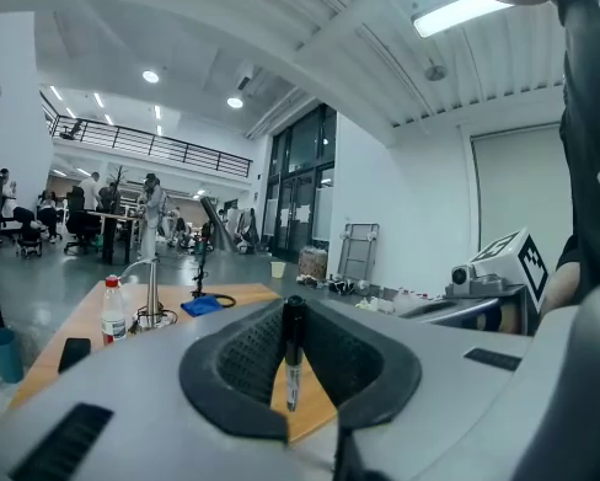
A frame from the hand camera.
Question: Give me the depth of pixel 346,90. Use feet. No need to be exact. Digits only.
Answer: 5

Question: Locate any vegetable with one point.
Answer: not visible

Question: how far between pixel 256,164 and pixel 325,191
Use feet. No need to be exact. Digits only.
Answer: 10

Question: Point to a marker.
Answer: 293,348

